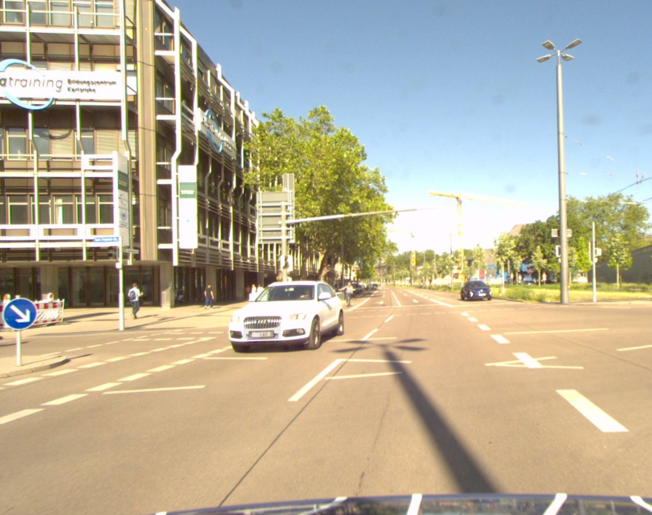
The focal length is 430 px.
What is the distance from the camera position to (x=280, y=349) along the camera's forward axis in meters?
9.41

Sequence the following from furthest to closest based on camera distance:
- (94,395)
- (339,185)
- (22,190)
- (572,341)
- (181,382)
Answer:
(339,185) > (22,190) > (572,341) > (181,382) > (94,395)

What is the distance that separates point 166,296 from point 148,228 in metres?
5.02

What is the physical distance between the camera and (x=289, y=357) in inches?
387

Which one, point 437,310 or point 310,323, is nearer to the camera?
point 310,323

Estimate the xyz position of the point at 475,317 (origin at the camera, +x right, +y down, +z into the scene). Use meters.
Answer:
(6.28, 2.47, 16.66)

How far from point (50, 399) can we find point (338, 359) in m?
4.69

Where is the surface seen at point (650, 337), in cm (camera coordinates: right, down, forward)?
(798, 195, 897)

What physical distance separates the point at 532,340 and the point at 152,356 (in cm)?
931

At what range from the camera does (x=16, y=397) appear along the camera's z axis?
25.5 ft

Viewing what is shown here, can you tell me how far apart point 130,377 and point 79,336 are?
10.7 meters

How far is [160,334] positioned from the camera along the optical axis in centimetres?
1733

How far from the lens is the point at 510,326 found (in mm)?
12719

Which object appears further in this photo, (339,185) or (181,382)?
(339,185)

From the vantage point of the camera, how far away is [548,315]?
607 inches

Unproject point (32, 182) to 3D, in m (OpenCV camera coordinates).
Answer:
(-16.52, -4.26, 29.75)

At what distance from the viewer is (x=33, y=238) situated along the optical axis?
28.4 meters

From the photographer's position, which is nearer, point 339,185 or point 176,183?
point 176,183

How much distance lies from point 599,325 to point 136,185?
2662 centimetres

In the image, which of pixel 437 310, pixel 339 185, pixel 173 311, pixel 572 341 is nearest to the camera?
pixel 572 341

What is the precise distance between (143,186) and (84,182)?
2.88 meters

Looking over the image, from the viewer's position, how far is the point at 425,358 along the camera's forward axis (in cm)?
838

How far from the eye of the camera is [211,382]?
7.79 metres
